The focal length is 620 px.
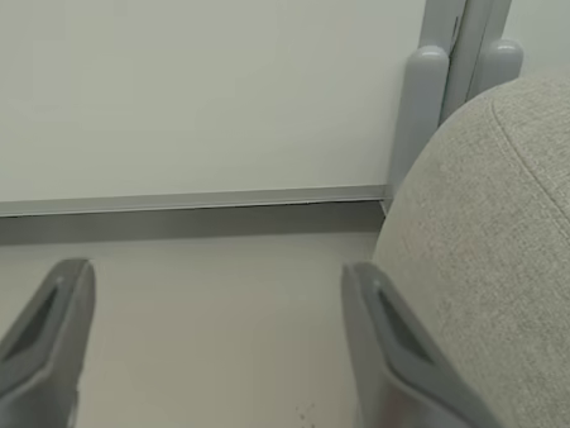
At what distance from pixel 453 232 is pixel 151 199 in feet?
1.480

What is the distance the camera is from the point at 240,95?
65.3 cm

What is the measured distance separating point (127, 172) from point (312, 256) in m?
0.247

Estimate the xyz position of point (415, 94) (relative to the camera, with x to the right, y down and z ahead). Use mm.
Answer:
(129, -120, 664)

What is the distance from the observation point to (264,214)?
83.4 centimetres

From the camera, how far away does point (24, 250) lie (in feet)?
2.489

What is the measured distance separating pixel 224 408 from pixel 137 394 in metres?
0.089

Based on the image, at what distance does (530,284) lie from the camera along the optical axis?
272 mm

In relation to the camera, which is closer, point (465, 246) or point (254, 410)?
point (465, 246)

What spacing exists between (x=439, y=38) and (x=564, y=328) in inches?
18.03

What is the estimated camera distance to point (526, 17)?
65.2cm

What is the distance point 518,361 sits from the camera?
0.850 feet

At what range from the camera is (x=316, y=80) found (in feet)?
2.149

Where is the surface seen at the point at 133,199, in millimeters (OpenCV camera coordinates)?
(-176, -19, 708)

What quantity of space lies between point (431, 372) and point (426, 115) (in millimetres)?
619

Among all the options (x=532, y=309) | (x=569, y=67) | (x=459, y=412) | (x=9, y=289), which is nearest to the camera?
(x=459, y=412)

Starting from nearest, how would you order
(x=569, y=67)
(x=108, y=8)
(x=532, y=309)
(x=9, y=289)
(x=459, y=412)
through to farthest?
(x=459, y=412)
(x=532, y=309)
(x=569, y=67)
(x=108, y=8)
(x=9, y=289)

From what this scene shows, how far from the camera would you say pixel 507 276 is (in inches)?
11.17

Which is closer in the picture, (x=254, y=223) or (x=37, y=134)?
(x=37, y=134)

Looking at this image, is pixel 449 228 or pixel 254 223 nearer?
pixel 449 228

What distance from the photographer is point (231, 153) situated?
27.18 inches

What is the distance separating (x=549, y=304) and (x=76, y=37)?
50.0 centimetres

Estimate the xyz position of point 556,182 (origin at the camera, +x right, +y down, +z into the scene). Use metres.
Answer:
(0.119, -0.013, 0.294)
